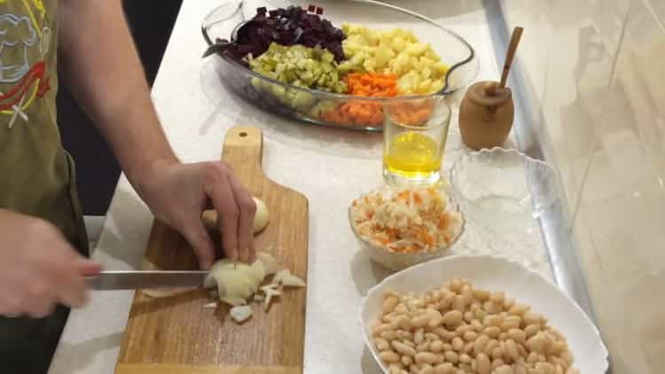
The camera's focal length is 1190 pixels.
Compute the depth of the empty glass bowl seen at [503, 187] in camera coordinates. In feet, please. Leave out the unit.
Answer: 4.9
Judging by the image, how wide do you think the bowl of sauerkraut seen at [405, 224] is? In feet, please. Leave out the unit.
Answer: 0.4
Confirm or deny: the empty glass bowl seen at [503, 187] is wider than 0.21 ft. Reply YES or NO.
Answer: YES
